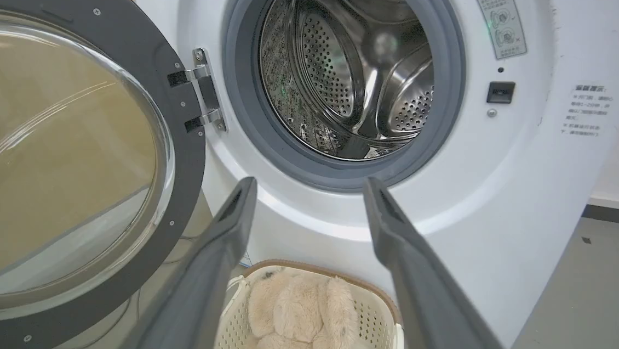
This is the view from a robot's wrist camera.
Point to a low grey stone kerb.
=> no low grey stone kerb in this image
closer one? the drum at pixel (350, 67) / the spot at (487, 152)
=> the spot at (487, 152)
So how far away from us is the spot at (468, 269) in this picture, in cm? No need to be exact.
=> 37 cm
